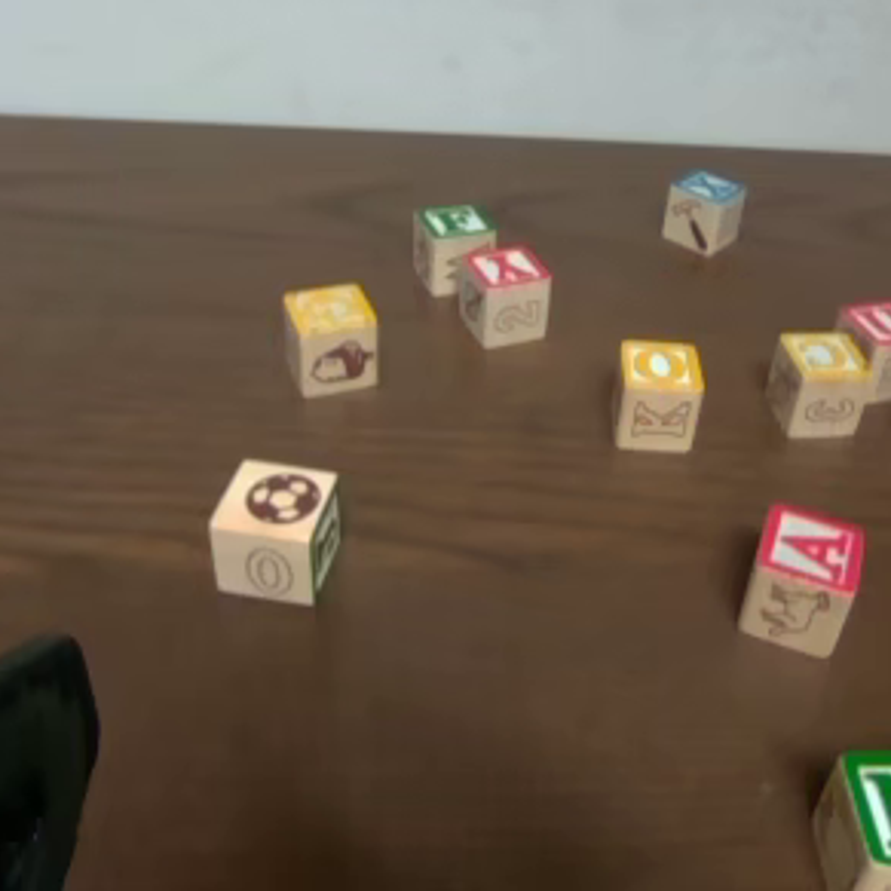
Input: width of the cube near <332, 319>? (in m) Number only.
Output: 0.034
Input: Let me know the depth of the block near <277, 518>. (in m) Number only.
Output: 0.288
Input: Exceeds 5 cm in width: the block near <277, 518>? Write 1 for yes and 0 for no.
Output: 0
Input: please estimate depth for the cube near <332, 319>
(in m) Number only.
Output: 0.374
